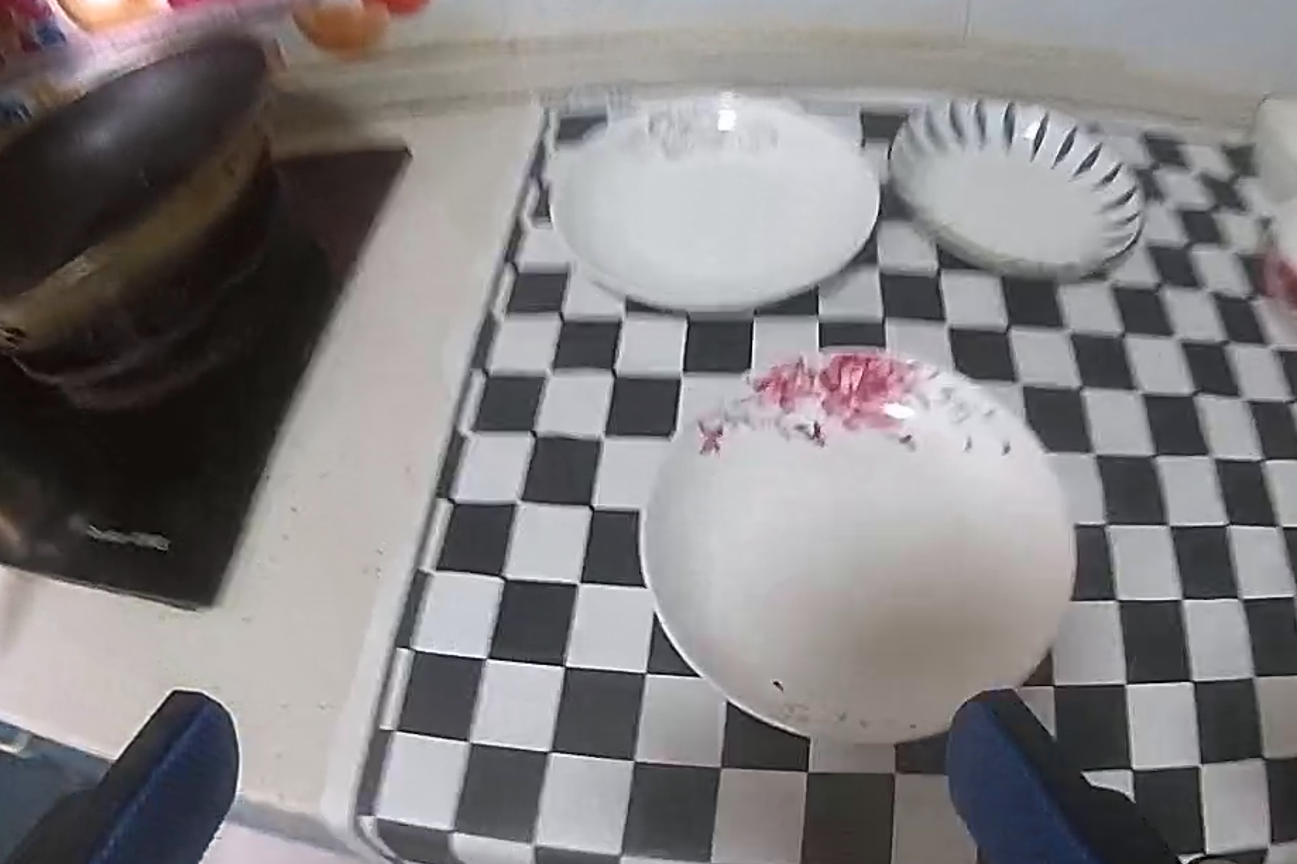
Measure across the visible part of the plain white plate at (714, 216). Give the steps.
Real size: about 21.8 cm
Edges: (550, 212), (880, 195)
Apparent size = sqrt((880 - 550)^2 + (212 - 195)^2) = 330 px
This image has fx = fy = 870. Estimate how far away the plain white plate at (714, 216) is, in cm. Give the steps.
Depth = focal length * real size / apparent size = 870 * 21.8 / 330 = 57.5 cm
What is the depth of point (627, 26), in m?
0.615
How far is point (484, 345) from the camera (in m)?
0.509
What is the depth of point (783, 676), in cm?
36.2
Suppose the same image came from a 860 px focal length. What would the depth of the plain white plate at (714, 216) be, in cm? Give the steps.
Depth = focal length * real size / apparent size = 860 * 21.8 / 330 = 56.8 cm
